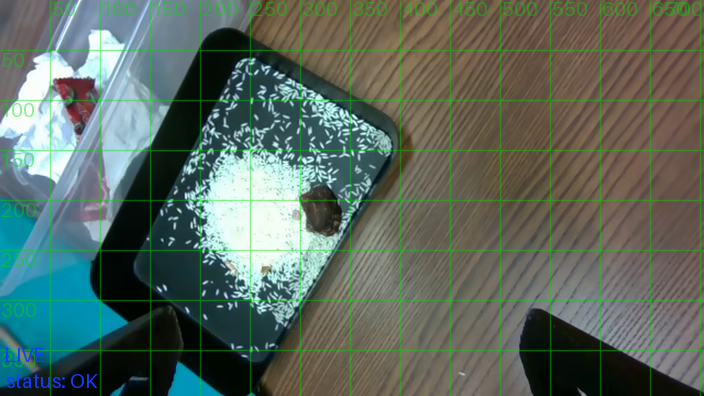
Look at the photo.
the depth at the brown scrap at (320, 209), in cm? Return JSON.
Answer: {"estimate_cm": 30.3}
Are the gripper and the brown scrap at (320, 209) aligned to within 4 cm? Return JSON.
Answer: {"estimate": false}
